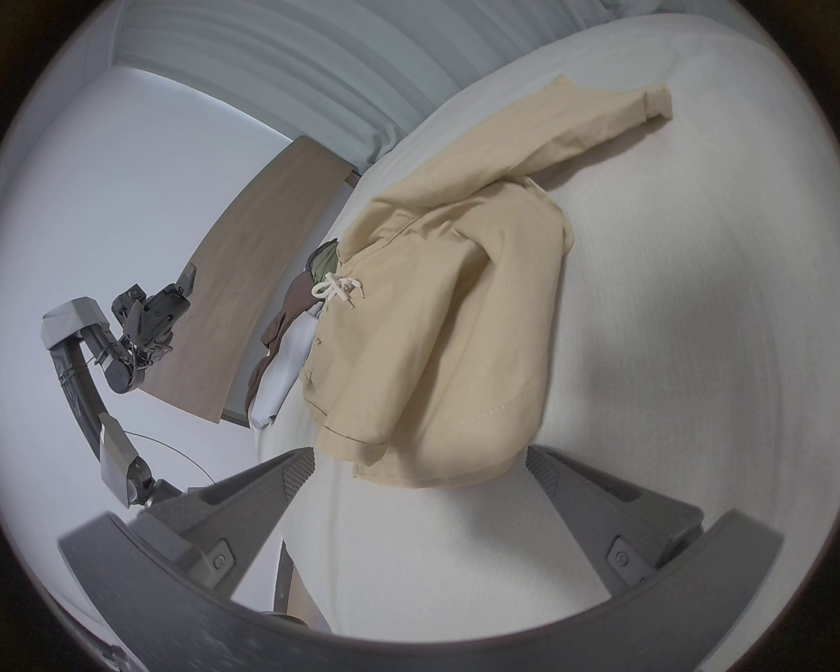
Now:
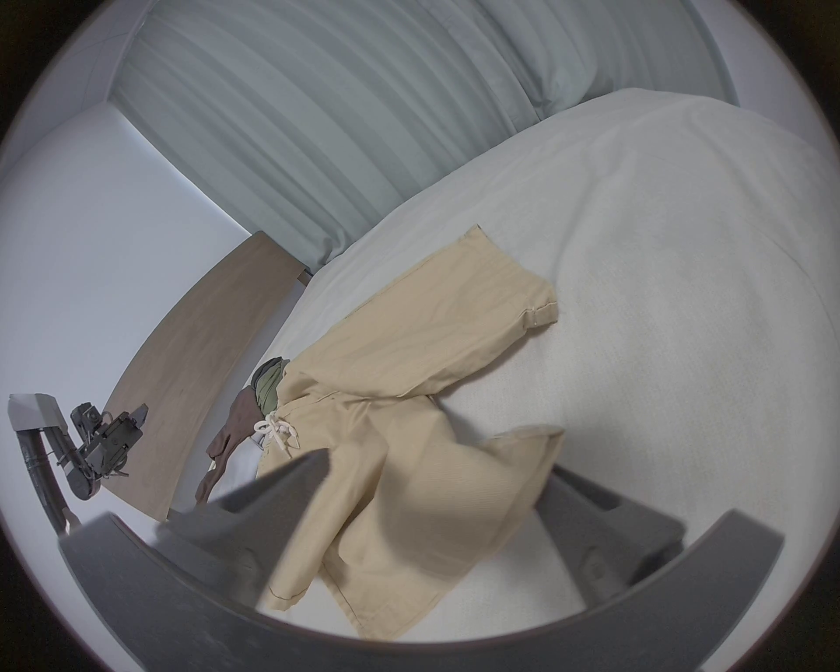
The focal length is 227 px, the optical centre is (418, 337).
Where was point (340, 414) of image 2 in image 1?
[416, 245]
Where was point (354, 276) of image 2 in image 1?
[414, 153]
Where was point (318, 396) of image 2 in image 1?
[389, 236]
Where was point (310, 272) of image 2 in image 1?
[358, 172]
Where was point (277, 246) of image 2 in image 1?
[322, 148]
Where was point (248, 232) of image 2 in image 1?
[290, 139]
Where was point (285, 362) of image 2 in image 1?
[342, 242]
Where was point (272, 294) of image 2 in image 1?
[321, 195]
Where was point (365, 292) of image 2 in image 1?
[433, 156]
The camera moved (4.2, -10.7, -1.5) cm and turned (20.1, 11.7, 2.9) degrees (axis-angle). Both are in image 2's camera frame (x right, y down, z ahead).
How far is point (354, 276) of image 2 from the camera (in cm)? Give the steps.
Match in image 1: (414, 153)
Lens distortion: too large to triangulate
Depth ≈ 65.0 cm
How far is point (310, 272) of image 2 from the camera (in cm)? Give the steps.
Match in image 1: (358, 172)
Lens distortion: too large to triangulate
Depth ≈ 136.5 cm
